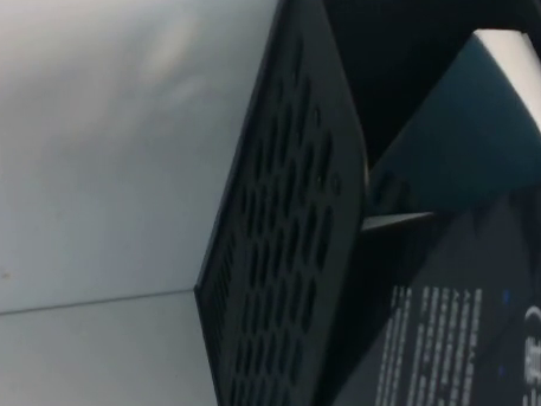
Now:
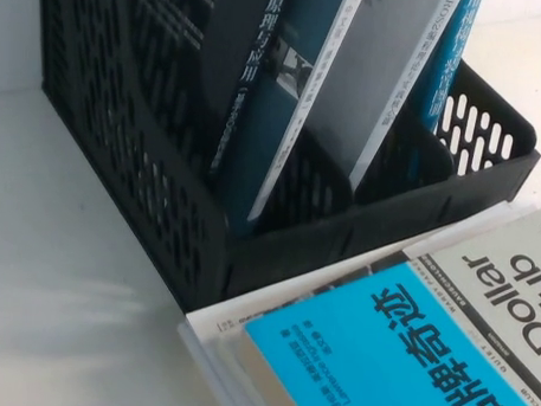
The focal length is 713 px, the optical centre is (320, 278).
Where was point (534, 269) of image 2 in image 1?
out of view
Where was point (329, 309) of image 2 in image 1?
out of view
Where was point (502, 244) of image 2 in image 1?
out of view
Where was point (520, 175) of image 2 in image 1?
out of view
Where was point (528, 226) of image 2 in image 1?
out of view
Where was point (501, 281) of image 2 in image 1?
out of view
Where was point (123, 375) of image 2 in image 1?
out of view
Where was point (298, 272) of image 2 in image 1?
out of view
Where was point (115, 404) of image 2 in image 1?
out of view
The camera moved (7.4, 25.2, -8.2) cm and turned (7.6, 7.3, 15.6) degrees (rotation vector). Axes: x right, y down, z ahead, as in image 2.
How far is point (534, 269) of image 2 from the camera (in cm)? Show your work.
Same point in image 1: out of view, so can't triangulate
Depth by eye: about 43.2 cm
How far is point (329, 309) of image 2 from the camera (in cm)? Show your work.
Same point in image 1: out of view, so can't triangulate
Depth by eye: about 36.8 cm
